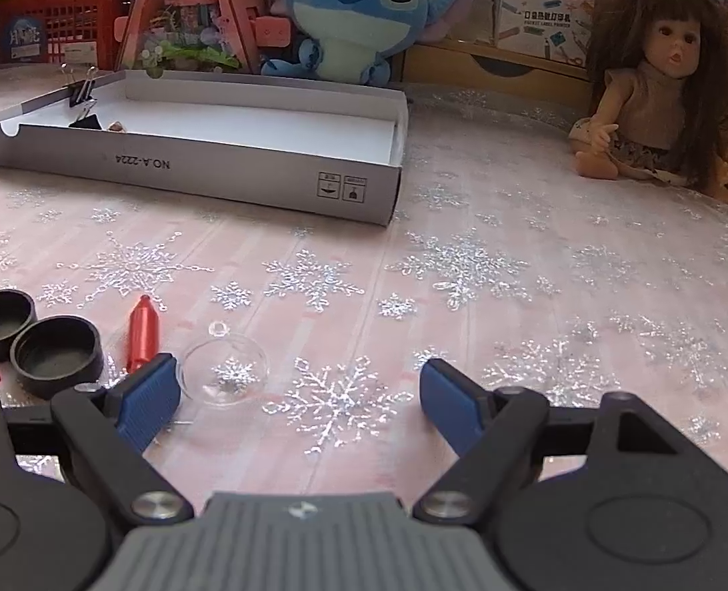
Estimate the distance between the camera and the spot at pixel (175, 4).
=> That's 45.1 cm.
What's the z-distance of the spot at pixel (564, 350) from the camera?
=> It's about 20.4 cm away.
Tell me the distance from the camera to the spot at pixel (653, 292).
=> Its depth is about 25.3 cm.
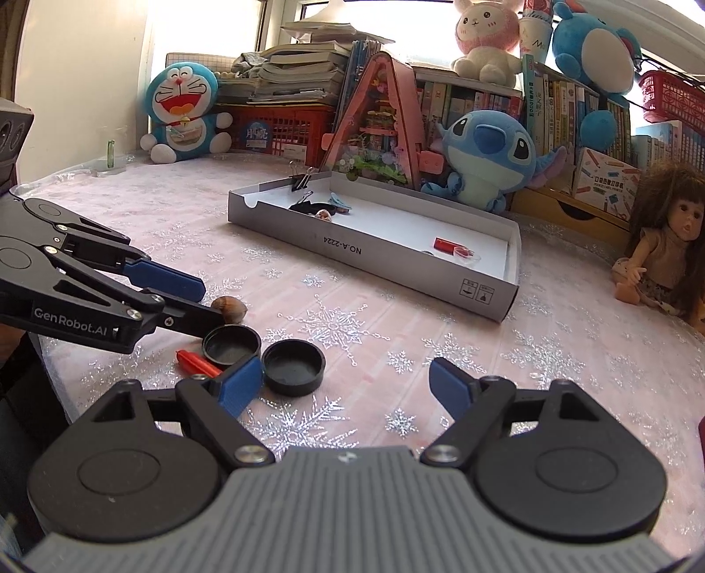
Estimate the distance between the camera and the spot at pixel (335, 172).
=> That's 54.4 cm.
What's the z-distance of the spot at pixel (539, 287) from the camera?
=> It's about 31.5 cm away.
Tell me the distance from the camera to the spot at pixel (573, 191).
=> Its depth is about 45.4 cm.
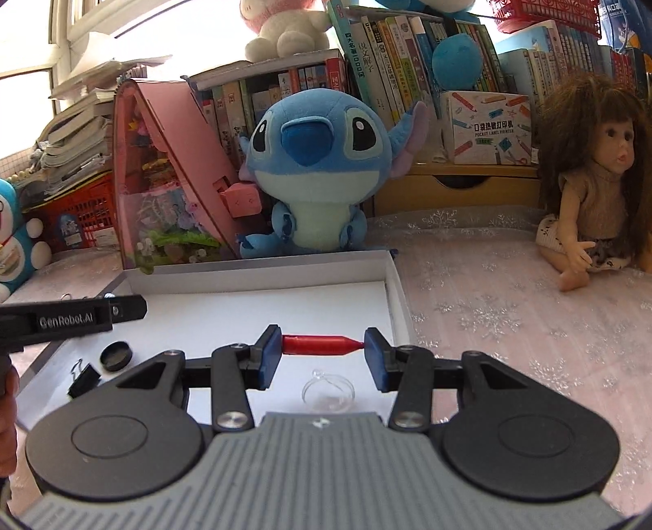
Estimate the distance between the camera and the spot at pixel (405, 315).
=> That's 19.4 cm.
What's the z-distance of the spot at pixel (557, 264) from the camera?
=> It's about 24.9 cm away.
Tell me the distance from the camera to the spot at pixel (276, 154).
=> Its depth is about 26.2 cm.
